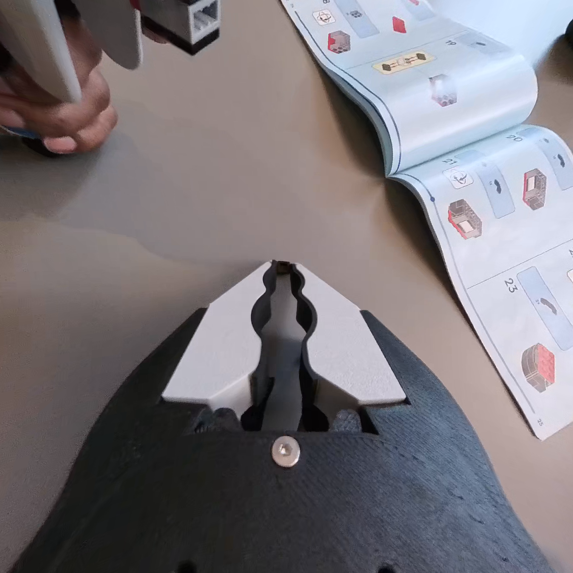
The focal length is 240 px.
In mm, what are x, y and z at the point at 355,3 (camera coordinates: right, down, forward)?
(60, -246, 209)

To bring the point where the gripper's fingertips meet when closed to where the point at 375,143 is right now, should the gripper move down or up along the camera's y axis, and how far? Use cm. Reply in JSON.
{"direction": "up", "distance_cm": 9.4}

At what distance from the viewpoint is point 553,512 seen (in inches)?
5.34

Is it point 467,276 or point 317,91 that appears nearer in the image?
point 467,276

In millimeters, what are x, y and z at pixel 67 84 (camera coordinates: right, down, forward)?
(-78, -72, 86)

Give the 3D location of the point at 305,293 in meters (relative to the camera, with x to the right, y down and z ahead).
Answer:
(0.008, 0.003, 0.106)

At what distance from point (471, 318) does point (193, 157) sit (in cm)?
21.7

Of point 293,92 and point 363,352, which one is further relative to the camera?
point 293,92

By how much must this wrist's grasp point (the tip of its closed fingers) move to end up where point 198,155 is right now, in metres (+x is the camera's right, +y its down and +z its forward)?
(-0.060, -0.078, 0.017)

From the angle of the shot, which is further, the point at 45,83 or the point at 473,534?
the point at 45,83

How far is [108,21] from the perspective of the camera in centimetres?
9.8

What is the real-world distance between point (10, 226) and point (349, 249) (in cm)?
21.5

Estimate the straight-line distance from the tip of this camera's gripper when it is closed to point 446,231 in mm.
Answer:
107

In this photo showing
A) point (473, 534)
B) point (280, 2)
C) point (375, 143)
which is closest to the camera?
point (473, 534)

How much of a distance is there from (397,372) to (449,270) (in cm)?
11.7

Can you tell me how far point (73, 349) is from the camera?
138mm

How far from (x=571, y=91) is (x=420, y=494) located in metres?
0.34

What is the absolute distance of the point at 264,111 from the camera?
181mm

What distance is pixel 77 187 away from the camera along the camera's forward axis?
6.24 inches

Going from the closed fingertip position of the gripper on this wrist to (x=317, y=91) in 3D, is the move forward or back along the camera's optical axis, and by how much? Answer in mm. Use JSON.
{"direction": "forward", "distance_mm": 35}

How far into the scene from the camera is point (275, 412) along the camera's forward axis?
0.452 feet

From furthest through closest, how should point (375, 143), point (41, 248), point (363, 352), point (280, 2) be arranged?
point (280, 2) > point (375, 143) > point (41, 248) > point (363, 352)

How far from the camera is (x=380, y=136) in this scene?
165mm

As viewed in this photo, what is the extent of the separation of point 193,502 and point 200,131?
204 mm

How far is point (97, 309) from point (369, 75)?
24.3 centimetres

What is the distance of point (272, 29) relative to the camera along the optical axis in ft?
0.65

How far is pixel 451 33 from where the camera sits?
0.20 m
